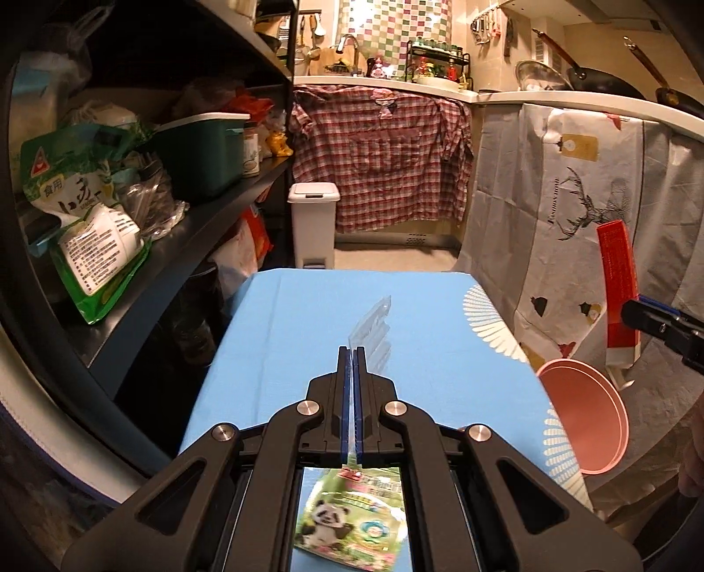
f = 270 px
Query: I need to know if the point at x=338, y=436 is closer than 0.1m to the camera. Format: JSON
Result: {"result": true}
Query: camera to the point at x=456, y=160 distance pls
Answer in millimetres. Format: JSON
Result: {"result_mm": 1074}
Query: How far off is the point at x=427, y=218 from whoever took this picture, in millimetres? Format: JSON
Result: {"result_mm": 1224}
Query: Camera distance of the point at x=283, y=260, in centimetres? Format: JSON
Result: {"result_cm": 104.1}
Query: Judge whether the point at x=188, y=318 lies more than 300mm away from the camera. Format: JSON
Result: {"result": true}
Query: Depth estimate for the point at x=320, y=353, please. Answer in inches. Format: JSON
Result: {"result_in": 14.3}
